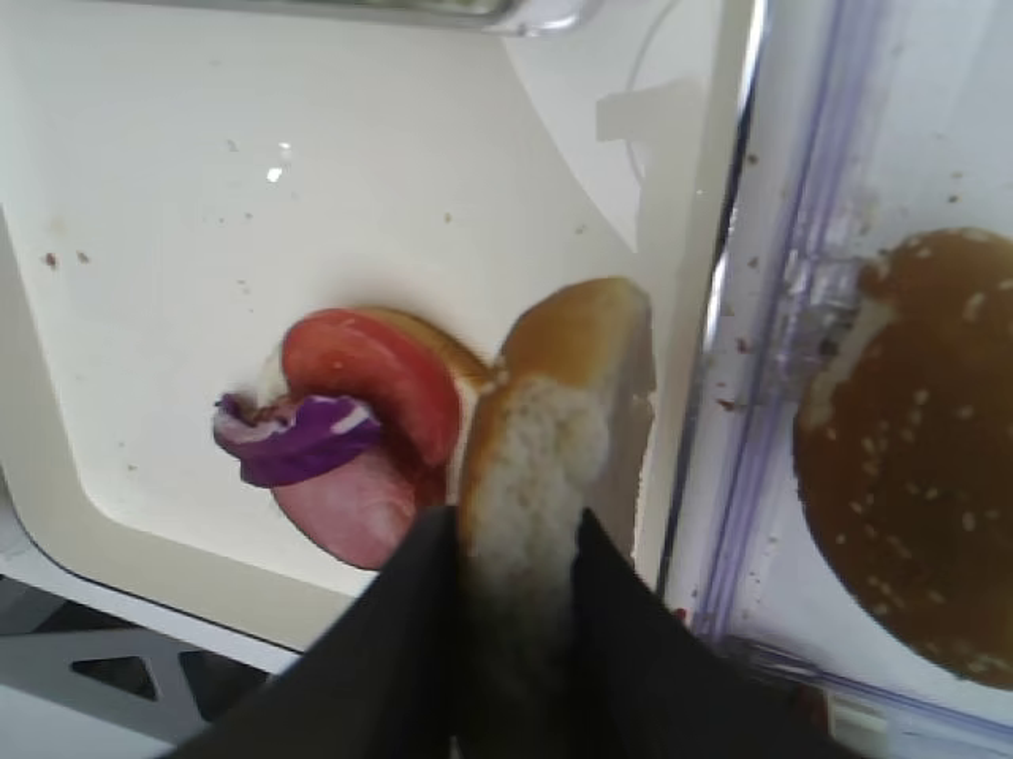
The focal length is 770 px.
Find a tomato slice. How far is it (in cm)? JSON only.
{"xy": [339, 351], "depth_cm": 21.7}
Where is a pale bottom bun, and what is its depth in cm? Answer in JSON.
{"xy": [557, 441], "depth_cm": 9.3}
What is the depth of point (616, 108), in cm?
18.7
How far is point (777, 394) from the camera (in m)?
0.208
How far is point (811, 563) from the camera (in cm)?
22.9
